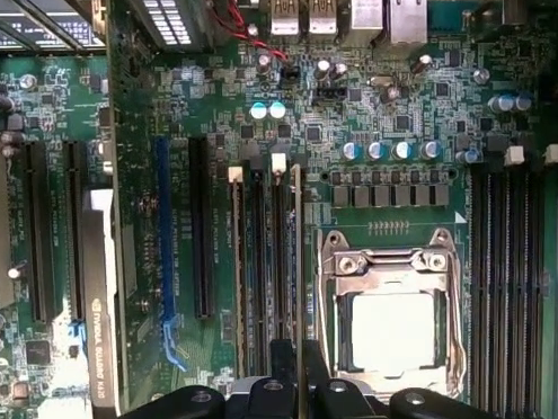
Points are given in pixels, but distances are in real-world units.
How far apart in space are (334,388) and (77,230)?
0.516 feet

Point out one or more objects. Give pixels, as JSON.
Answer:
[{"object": "thin green RAM stick", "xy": [297, 269]}]

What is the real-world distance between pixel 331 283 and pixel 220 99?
10.9cm

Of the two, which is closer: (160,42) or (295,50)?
(160,42)

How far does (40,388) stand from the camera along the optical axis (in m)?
0.22

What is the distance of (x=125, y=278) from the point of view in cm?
15.6

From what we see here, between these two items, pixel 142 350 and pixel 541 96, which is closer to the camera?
pixel 142 350

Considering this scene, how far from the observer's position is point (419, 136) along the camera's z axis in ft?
0.76

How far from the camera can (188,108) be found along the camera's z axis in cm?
22.2

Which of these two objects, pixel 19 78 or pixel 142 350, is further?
pixel 19 78

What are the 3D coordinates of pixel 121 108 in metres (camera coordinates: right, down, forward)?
(-0.056, -0.036, 0.157)

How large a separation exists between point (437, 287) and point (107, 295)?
0.16 m

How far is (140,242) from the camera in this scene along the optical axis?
176mm

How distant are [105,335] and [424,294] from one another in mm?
155

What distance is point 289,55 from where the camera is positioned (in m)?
0.22

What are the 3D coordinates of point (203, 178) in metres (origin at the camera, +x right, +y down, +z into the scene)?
(-0.038, -0.015, 0.220)

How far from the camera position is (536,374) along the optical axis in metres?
0.24

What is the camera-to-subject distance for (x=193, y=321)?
22.7 centimetres
